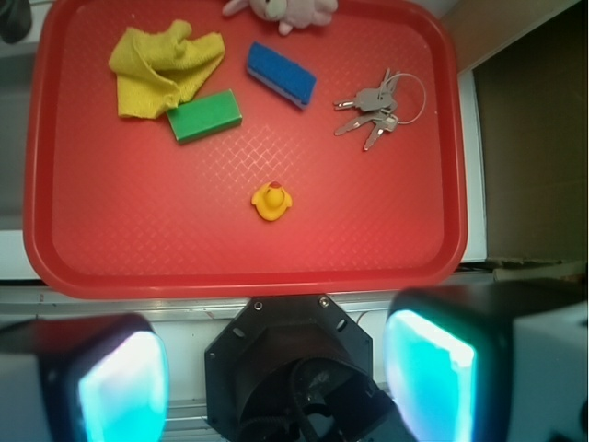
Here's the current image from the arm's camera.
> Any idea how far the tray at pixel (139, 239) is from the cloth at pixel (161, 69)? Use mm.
Best guess: 142 millimetres.
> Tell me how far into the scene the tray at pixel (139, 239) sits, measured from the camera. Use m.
Roughly 0.257 metres.
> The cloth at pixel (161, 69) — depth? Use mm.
Maybe 241 millimetres.
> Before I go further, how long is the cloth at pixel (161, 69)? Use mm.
close to 91 millimetres
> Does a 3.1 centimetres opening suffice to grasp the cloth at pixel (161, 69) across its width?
no
